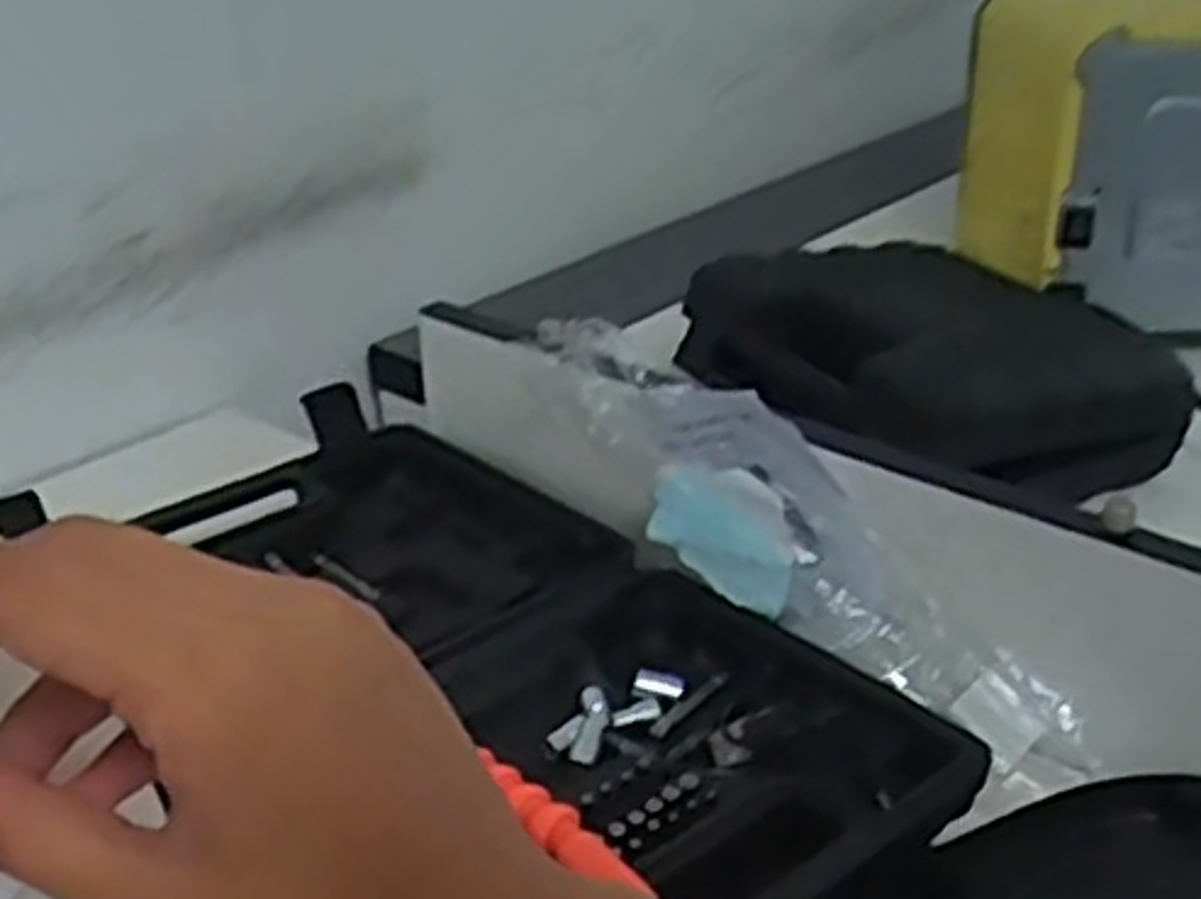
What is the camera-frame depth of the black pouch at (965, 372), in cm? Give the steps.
Edge pixels: (691, 276), (1185, 435)
Actual size across the line of sight ≈ 25.2 cm
Size in the image = √((1185 - 691)² + (435 - 276)²) = 519 px
Focal length ≈ 1420 px
Depth = focal length · actual size / size in the image = 1420 · 25.2 / 519 = 68.9 cm
